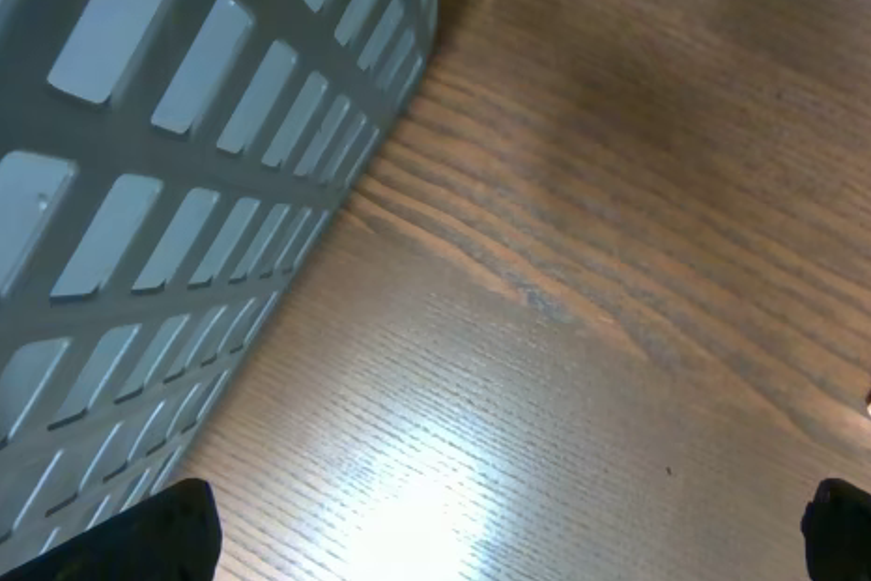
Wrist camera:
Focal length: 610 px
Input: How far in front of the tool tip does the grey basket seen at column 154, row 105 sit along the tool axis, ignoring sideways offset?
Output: ~3.6 centimetres
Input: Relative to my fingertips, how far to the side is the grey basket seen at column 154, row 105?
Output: 5.9 centimetres left
